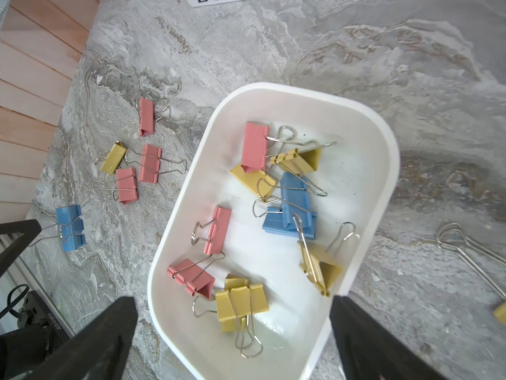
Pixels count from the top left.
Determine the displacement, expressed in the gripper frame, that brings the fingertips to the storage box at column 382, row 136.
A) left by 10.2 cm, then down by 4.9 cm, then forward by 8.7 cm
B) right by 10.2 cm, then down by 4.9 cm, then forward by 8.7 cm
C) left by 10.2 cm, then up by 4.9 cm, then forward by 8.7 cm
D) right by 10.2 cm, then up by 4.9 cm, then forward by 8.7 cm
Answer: D)
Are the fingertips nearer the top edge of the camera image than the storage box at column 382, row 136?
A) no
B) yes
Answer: A)
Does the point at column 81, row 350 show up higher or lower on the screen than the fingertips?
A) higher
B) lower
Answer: B)
